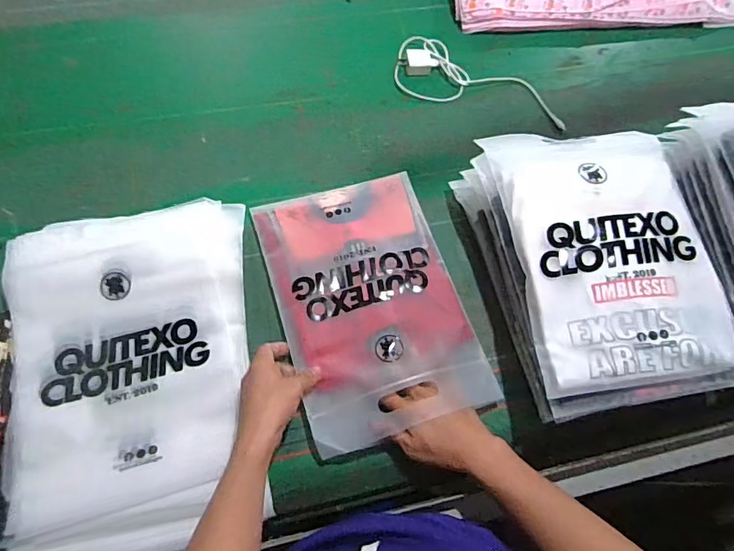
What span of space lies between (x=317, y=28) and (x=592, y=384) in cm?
75.0

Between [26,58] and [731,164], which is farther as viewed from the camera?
[26,58]

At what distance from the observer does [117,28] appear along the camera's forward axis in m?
0.832

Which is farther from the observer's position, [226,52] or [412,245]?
[226,52]

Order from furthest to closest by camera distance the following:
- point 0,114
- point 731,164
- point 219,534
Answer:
point 0,114
point 731,164
point 219,534

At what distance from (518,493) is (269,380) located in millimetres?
291

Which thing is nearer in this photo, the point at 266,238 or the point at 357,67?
the point at 266,238

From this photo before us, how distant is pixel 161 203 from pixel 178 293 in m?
0.169

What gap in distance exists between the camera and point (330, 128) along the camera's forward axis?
782 millimetres

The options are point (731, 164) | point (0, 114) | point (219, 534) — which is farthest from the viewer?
point (0, 114)

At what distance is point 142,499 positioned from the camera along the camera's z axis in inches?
21.08

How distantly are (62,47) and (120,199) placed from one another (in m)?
0.330

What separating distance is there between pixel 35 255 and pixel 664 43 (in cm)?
110.8

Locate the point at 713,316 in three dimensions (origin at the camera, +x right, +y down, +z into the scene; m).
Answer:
(0.399, 0.048, 0.537)

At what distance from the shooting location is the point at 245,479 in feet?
1.524

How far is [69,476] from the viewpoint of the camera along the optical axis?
53.9cm

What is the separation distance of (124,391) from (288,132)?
456mm

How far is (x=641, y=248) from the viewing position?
1.805 ft

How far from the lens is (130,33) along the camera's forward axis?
82.9cm

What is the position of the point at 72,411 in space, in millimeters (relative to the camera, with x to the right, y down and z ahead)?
(-354, 163, 569)

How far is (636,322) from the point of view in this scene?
0.528 metres

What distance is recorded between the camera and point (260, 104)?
786 mm

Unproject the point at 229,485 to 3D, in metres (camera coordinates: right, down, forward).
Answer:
(-0.133, 0.204, 0.460)
